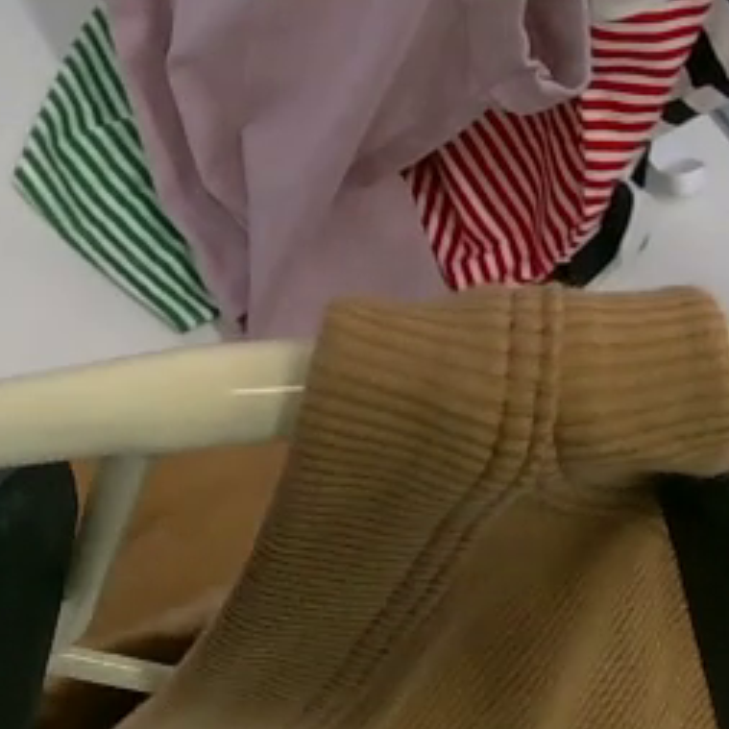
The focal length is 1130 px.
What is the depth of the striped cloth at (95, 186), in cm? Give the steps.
True size ~ 6.3 cm
Endpoints: (35, 209), (148, 167)
Size in pixels = sqrt((148 - 35)**2 + (209 - 167)**2) = 121 px
Distance from the camera = focal length * true size / size in pixels = 1130 * 6.3 / 121 = 58.8 cm
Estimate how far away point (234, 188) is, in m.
0.56
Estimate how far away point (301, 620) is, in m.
0.13
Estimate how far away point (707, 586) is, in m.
0.14
